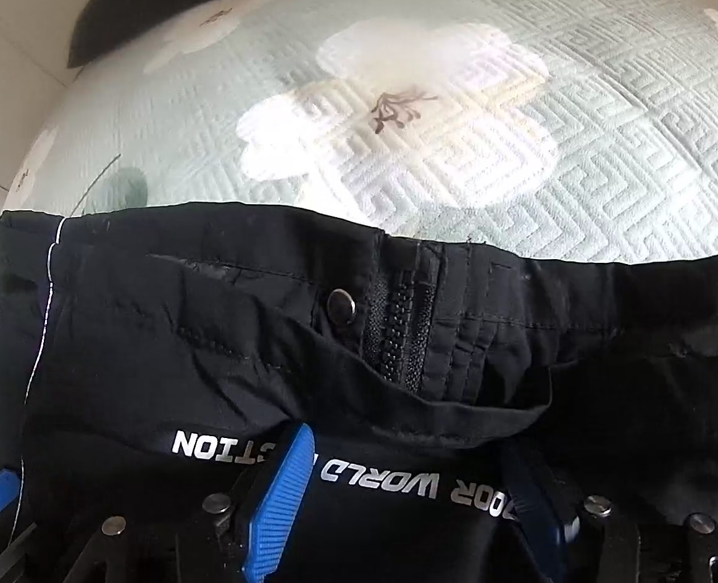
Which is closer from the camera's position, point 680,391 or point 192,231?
point 680,391

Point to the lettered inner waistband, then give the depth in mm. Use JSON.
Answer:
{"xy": [336, 471], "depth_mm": 134}

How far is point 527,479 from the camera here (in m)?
0.088

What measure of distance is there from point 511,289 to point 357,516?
102 millimetres

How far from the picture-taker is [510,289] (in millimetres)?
127

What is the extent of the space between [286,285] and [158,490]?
0.306 ft

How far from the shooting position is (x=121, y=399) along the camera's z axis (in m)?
0.126

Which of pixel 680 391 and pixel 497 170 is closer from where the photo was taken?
pixel 680 391

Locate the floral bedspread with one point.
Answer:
(472, 126)

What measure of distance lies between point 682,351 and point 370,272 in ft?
0.392

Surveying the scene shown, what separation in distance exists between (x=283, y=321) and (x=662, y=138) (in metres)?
0.204

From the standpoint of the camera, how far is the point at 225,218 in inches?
5.82

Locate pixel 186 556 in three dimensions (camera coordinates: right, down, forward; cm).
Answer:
(-3.6, 4.9, 5.5)

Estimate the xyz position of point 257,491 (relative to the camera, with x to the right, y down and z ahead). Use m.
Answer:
(-0.027, 0.049, 0.084)

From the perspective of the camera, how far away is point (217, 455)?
124 millimetres

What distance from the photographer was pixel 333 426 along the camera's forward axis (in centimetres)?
13.5

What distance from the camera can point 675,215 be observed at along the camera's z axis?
0.126 m

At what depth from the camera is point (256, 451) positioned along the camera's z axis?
127 millimetres
